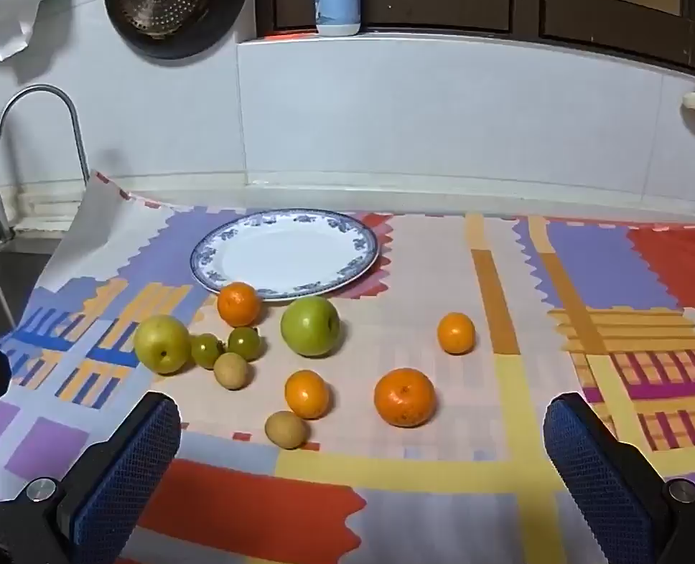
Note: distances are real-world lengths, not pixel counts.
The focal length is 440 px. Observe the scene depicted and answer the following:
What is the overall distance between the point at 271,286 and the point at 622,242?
0.459 meters

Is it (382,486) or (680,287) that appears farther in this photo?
(680,287)

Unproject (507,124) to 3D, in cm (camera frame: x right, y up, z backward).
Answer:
(20.7, 20.4, -52.2)

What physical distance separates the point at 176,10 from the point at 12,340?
17.29 inches

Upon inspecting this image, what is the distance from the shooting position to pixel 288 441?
278mm

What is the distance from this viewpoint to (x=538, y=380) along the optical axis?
329 mm

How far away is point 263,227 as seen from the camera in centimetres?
57.5

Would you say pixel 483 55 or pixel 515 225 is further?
pixel 515 225

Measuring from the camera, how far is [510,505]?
23.6 centimetres

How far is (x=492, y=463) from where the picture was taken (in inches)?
10.49

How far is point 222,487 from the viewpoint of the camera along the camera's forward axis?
255mm

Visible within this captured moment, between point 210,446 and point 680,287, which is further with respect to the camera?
point 680,287

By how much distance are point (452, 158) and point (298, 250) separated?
23.7cm

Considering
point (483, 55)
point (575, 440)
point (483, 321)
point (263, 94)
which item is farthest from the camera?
point (263, 94)

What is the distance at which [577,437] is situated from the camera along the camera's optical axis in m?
0.087

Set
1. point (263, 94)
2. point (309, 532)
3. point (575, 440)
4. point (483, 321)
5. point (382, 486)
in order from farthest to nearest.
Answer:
1. point (263, 94)
2. point (483, 321)
3. point (382, 486)
4. point (309, 532)
5. point (575, 440)

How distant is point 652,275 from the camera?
0.455 meters

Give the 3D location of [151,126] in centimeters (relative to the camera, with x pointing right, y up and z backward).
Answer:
(-29.6, 23.0, -58.9)

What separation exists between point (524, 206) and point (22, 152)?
0.867 meters

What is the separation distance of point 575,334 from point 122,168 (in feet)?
2.213

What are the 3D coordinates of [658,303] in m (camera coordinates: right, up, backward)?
(0.346, -0.027, -0.406)

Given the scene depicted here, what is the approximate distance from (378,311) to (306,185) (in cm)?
25.9

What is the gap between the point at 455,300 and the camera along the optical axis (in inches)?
17.06
